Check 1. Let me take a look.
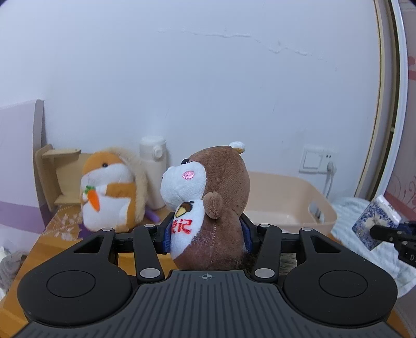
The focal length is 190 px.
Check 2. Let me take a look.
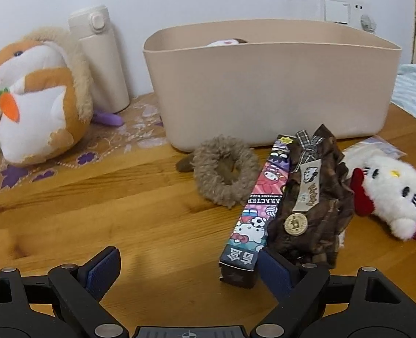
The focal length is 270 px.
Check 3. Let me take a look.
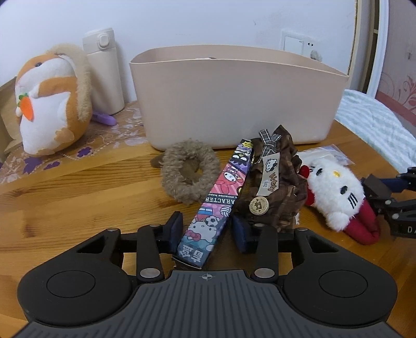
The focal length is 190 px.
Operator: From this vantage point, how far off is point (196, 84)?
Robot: about 18.0 centimeters
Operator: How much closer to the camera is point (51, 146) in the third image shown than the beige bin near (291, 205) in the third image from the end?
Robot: 26.8 centimeters
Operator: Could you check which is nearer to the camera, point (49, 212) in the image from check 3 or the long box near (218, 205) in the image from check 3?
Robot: the long box near (218, 205) in the image from check 3
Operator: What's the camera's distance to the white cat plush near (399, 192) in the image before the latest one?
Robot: about 17.0 centimeters
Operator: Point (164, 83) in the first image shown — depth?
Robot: about 43.6 centimeters
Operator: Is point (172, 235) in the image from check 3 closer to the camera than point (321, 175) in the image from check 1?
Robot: yep
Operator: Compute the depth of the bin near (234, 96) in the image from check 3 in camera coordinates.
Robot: about 19.4 centimeters
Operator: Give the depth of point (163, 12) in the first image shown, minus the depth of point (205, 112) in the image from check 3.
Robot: 15.1 centimeters
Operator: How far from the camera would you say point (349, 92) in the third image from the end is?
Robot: about 51.9 centimeters
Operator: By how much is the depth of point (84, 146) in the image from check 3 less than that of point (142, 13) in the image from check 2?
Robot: 13.7 centimeters
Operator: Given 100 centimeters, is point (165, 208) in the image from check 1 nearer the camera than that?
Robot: yep
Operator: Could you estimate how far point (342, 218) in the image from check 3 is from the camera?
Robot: about 13.9 centimeters
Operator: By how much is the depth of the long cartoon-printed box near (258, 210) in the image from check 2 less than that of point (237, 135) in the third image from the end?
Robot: 32.7 centimeters
